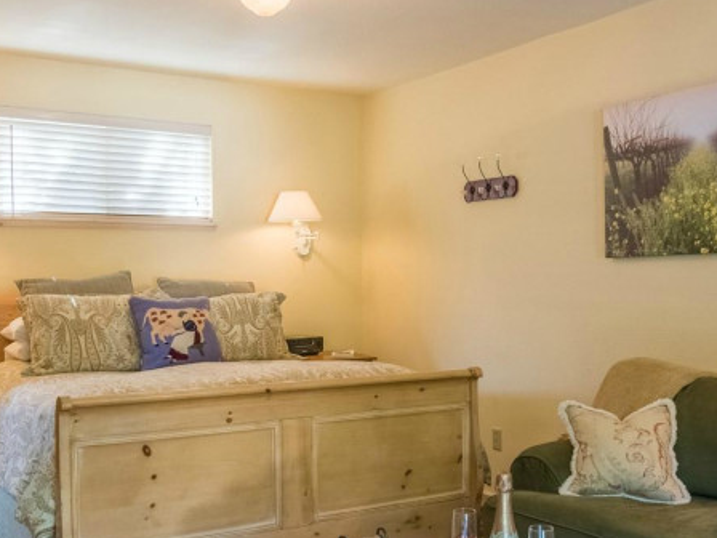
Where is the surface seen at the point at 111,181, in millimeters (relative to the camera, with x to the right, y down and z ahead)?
(-1332, -466, 4728)

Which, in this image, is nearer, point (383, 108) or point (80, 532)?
point (80, 532)

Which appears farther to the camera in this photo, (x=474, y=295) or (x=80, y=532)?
(x=474, y=295)

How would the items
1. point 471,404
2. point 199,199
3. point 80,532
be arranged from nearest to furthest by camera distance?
point 80,532, point 471,404, point 199,199

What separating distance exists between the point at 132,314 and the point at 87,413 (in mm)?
1394

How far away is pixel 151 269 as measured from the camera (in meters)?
4.80

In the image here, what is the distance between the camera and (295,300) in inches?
208

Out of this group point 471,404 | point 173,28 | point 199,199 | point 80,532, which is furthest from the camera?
point 199,199

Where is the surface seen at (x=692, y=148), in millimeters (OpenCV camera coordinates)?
(1324, -477, 3401)

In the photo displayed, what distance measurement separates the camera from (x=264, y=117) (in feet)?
17.1

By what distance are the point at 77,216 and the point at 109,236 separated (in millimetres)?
193

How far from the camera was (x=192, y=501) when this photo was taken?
268 cm

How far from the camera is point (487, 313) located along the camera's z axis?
176 inches

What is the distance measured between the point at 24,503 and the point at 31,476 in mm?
93

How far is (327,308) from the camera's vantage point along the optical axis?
5403 mm

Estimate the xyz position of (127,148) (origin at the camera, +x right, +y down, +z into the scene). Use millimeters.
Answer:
(-1258, -654, 4784)

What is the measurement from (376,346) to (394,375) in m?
2.27

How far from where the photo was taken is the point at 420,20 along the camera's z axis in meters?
3.86

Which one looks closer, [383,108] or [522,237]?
[522,237]

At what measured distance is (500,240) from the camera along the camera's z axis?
4398 mm

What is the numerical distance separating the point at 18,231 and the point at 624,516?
335 centimetres

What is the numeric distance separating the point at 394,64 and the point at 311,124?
87 centimetres

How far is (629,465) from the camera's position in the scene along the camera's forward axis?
2655 millimetres
